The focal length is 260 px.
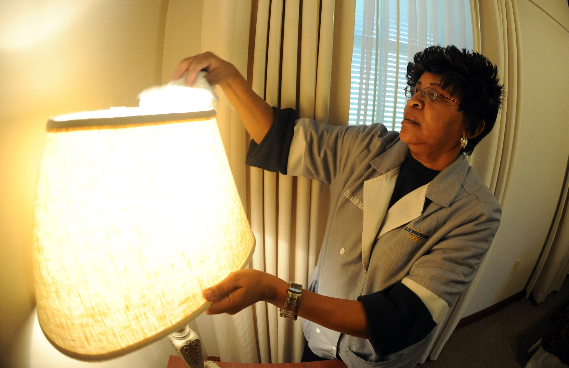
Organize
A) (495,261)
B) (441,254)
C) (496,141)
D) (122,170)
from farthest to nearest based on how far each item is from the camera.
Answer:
1. (495,261)
2. (496,141)
3. (441,254)
4. (122,170)

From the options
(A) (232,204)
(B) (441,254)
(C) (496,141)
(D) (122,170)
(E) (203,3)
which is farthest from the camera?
(C) (496,141)

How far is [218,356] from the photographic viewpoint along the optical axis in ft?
4.57

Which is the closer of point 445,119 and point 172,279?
point 172,279

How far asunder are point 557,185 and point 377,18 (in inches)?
93.8

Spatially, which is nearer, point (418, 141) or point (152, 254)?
point (152, 254)

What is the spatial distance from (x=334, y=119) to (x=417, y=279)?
2.21 ft

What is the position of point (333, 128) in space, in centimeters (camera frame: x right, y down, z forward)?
(18, -20, 97)

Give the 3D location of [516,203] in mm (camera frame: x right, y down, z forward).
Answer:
(1764, 145, 1996)

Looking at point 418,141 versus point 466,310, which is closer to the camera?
point 418,141

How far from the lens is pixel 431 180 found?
92 centimetres

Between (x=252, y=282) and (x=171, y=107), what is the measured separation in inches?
17.1

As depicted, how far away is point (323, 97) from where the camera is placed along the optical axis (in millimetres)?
1009

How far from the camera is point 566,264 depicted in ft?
8.37

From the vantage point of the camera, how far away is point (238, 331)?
47.6 inches

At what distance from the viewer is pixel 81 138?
0.33 meters

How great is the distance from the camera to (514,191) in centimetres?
194

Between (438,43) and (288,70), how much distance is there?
848mm

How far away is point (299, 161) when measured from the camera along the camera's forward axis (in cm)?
95

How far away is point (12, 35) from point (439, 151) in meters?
1.14

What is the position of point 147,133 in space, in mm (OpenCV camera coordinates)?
(-188, -69, 360)

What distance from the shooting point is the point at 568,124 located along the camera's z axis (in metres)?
2.12

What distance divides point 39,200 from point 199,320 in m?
1.14
